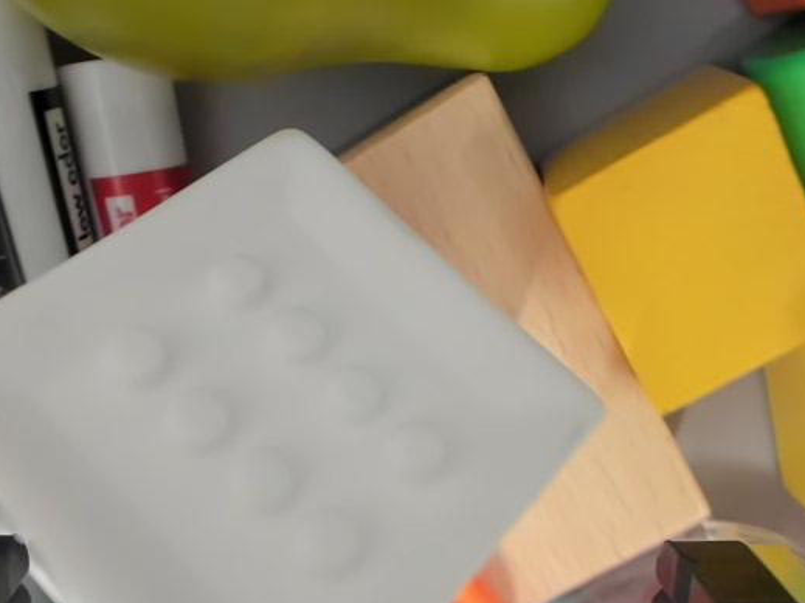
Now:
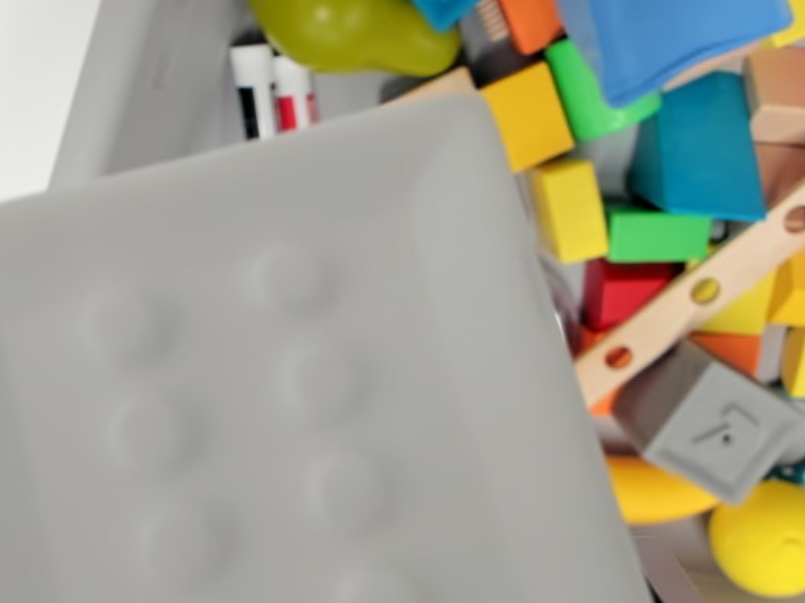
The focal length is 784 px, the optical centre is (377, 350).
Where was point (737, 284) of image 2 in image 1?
out of view
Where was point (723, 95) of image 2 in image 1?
out of view
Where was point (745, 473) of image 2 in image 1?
out of view
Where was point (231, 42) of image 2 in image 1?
out of view
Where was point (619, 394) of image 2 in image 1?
out of view
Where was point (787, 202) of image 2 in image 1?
out of view
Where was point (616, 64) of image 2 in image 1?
out of view
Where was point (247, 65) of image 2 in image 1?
out of view
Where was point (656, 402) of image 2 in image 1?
out of view
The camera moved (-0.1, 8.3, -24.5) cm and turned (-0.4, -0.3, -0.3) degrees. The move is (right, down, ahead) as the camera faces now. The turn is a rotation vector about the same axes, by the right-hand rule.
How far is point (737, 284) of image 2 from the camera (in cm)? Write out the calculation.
Match in image 1: out of view, so can't triangulate
Depth by eye ~ 37.3 cm
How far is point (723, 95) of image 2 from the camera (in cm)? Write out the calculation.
Match in image 1: out of view, so can't triangulate
Depth by eye ~ 37.3 cm
